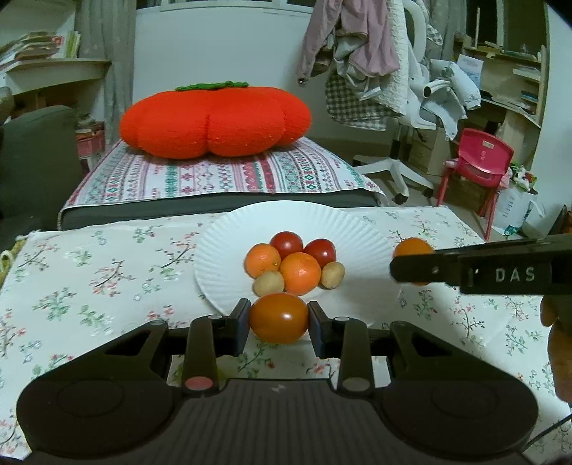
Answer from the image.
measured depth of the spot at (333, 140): 1888 mm
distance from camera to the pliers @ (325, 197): not found
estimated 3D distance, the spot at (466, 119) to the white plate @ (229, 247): 1674 mm
